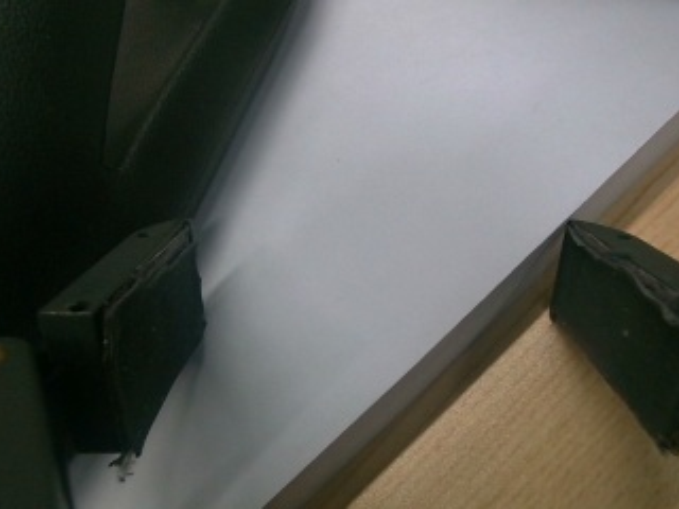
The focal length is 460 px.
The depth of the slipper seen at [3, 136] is 8.6cm.
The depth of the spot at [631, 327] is 7.2cm.
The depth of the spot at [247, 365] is 10.5cm.
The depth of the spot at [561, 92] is 11.2cm.
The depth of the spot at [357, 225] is 11.3cm.
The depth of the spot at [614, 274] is 7.5cm.
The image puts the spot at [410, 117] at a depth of 12.3cm.
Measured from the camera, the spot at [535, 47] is 12.1cm away.
